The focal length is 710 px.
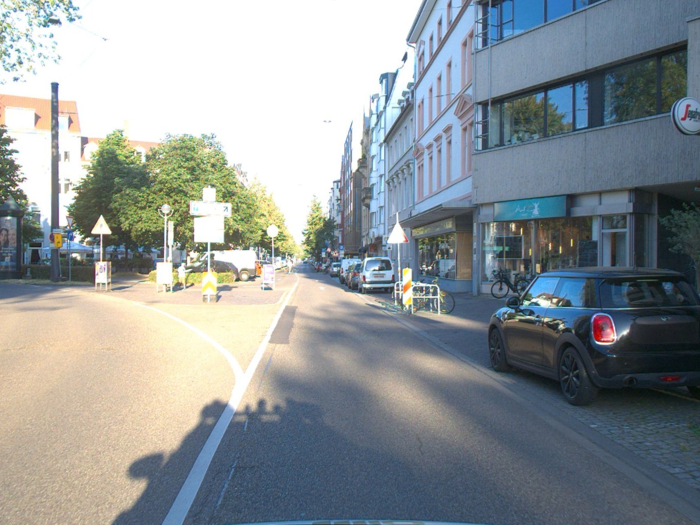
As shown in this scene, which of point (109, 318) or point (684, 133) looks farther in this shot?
point (109, 318)

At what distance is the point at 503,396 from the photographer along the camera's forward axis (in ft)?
27.2

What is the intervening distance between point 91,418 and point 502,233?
23923 mm

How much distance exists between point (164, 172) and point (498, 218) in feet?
85.4

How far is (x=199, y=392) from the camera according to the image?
328 inches

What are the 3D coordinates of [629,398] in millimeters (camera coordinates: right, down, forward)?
(3193, 1482, 8165)

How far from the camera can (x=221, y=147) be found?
57.4 metres

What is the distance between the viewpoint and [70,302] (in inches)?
1009

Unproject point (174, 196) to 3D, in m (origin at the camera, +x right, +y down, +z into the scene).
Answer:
(-11.62, -4.15, 46.44)

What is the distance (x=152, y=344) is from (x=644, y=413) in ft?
29.3

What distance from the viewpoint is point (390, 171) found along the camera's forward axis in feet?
203

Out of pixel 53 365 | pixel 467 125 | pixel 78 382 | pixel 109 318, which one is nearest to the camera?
pixel 78 382

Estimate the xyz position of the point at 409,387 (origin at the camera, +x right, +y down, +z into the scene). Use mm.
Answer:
(744, 1493, 8890)

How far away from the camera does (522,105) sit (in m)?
28.9

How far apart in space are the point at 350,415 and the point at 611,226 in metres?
19.3

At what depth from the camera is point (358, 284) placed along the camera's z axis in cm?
4111

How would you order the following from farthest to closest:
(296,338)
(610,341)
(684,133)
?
(296,338), (684,133), (610,341)

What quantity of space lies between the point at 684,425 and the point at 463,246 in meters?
27.5

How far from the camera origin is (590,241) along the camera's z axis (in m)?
24.5

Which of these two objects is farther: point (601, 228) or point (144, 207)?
point (144, 207)

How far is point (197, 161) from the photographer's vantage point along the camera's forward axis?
156 feet

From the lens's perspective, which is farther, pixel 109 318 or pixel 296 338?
pixel 109 318

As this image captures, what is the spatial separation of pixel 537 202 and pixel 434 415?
65.2 feet
